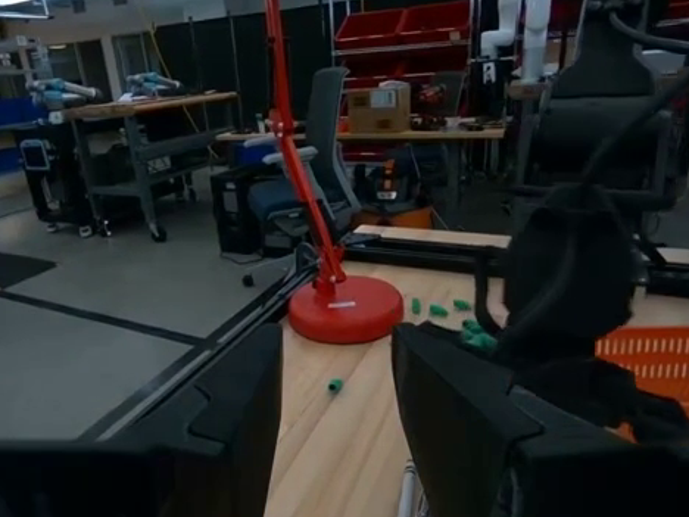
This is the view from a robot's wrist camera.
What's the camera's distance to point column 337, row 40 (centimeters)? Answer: 367.1 cm
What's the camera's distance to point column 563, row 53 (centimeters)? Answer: 238.8 cm
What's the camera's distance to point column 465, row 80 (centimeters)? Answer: 309.6 cm
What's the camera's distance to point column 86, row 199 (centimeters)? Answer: 365.5 cm
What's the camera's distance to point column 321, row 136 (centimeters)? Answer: 232.4 cm
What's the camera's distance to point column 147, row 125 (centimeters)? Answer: 357.6 cm
